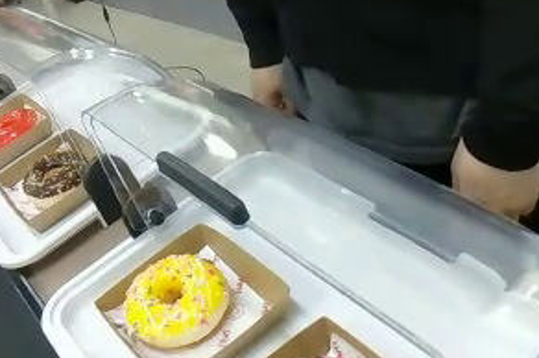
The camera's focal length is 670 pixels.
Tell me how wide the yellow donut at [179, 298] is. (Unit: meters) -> roughly 0.091m
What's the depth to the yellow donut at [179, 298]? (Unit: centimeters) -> roughly 59.2cm
